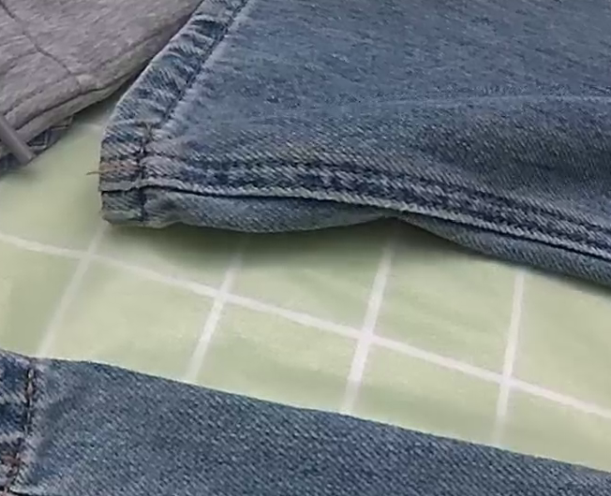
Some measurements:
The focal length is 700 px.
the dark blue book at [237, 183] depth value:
Not in view
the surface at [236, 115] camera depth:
0.203m
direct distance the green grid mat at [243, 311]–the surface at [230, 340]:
0.009m
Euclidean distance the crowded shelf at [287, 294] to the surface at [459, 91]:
No crowded shelf in this image
